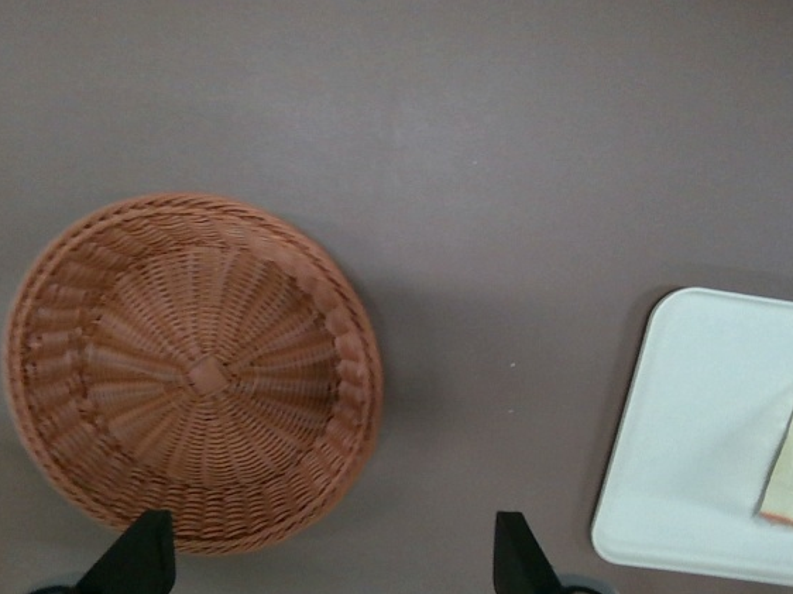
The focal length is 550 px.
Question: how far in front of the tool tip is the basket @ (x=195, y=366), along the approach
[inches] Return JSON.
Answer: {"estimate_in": 11.9}

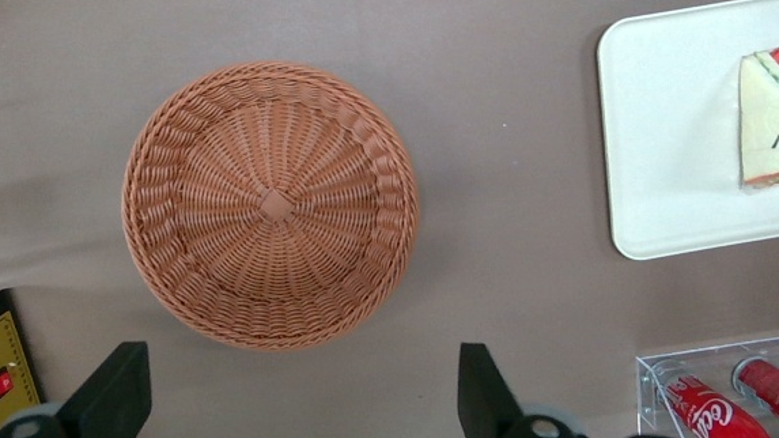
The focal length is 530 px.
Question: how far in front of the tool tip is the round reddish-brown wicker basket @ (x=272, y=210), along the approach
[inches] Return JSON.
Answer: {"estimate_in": 15.8}

